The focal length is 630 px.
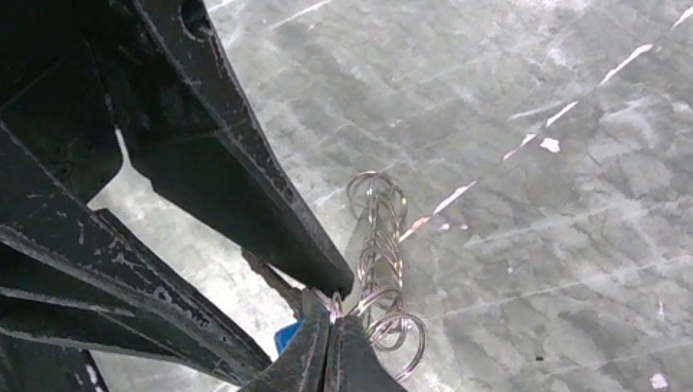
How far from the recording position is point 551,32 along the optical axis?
0.300 m

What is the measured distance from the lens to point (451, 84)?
309 mm

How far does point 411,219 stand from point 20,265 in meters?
0.187

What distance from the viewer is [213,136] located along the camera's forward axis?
15.0cm

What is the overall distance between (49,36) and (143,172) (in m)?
0.049

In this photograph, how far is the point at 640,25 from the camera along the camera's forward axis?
28.7 centimetres

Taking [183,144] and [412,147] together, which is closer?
[183,144]

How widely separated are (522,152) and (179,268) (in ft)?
0.607

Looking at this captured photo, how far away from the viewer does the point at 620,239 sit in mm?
265

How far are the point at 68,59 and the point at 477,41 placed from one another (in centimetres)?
21.0

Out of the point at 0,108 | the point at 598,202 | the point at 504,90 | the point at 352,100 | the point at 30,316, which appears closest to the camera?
the point at 0,108

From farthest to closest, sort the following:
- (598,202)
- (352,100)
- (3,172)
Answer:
(352,100) → (598,202) → (3,172)

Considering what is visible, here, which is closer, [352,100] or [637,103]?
[637,103]

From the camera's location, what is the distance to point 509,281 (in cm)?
27.5

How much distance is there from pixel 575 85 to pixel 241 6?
0.188m

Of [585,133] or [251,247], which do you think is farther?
[585,133]

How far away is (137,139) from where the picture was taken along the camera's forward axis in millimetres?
171

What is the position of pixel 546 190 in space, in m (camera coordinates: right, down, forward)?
(0.090, -0.002, 0.281)

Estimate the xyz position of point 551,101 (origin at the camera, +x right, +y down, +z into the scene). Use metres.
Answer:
(0.095, -0.043, 0.291)

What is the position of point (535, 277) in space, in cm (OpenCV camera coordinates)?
(8.3, 3.6, 27.2)

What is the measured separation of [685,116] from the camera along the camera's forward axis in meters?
0.270

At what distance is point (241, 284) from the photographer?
0.318 meters

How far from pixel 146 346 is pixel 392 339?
148mm
